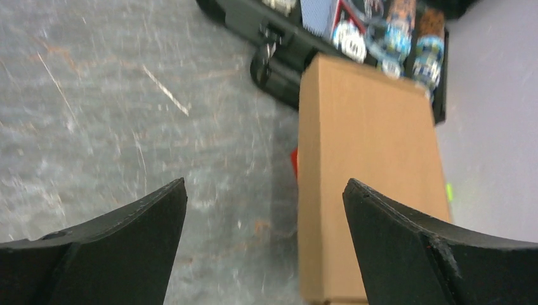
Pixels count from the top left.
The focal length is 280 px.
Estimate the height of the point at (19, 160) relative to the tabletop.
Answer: 0.0 cm
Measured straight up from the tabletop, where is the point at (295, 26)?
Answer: 5.9 cm
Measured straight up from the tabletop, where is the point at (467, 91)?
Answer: 2.7 cm
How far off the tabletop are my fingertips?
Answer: 11.9 cm
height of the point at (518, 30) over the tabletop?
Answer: 10.7 cm
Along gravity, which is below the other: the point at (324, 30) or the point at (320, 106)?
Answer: the point at (324, 30)
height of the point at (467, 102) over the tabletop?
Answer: 2.3 cm
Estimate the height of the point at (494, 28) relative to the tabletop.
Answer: 8.6 cm
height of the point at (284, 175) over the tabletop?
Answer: 0.0 cm
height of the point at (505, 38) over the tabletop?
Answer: 9.2 cm
